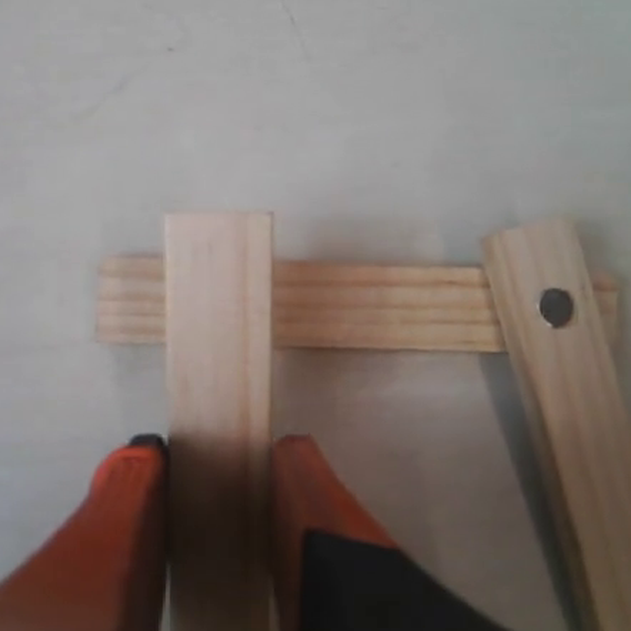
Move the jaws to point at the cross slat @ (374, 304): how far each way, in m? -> Right 0.031 metres, then up 0.021 metres
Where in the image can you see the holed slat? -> (574, 417)
